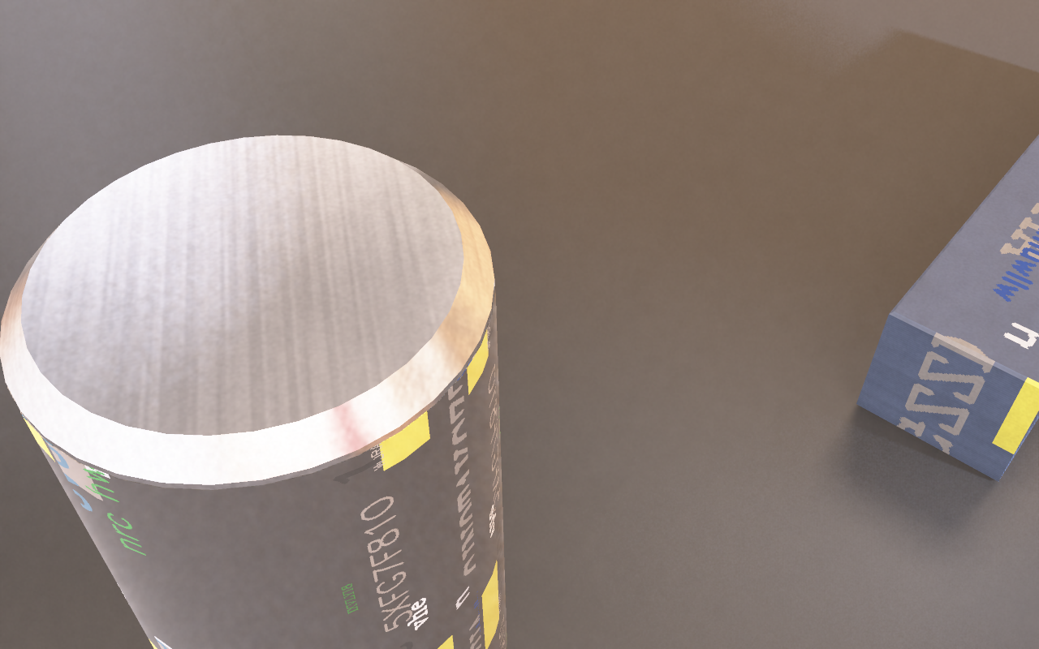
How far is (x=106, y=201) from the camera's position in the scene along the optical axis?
147mm

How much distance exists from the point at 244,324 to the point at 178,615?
1.78 inches

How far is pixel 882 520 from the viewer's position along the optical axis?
0.252 metres

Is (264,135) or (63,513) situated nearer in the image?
(63,513)

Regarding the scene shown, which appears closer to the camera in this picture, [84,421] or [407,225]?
[84,421]

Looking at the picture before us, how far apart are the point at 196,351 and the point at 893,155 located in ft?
0.946

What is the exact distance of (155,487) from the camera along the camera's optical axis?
0.119m

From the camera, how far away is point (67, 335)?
0.424 feet

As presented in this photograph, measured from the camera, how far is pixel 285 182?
0.150 meters

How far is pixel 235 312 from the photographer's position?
0.132 metres

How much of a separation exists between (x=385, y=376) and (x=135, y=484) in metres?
0.032

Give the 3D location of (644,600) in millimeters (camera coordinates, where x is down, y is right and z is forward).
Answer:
(64, 29, 238)

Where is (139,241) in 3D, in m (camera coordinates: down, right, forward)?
(-0.011, -0.052, 0.141)

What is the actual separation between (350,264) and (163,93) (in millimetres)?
279

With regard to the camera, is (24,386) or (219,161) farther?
(219,161)

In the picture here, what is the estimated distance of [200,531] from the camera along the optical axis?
0.126 meters

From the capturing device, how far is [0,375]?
0.287m
